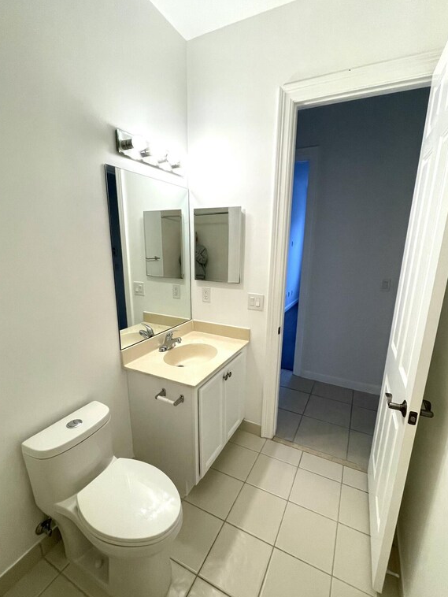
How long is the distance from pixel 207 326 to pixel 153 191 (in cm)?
97

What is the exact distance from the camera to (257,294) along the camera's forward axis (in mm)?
1789

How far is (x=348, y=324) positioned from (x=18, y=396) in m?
2.51

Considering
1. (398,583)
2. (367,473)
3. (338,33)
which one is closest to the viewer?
(398,583)

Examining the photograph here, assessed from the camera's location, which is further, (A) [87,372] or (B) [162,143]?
(B) [162,143]

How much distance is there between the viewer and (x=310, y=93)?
1452 millimetres

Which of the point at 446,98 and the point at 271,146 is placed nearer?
the point at 446,98

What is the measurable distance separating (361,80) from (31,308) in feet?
6.04

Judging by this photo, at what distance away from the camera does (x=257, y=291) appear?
1.79 metres

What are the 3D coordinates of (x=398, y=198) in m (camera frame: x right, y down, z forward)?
(1.44, -0.82, 2.22)

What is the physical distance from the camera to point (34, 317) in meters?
1.08

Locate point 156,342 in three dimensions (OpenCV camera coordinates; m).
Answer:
(-0.44, 0.29, 1.73)

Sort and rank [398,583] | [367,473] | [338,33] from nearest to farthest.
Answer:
[398,583]
[338,33]
[367,473]

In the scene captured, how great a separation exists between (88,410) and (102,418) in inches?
3.7

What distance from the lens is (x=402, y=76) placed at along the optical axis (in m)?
1.27

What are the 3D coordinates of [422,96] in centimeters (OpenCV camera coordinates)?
(150, -152, 205)

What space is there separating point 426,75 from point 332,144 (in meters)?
1.20

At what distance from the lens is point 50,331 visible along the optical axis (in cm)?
115

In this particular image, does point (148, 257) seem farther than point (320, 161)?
No

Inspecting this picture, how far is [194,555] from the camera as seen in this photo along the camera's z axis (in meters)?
1.21

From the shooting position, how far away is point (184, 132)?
1.80 meters

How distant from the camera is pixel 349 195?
7.81 ft

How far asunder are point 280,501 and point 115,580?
2.88 feet
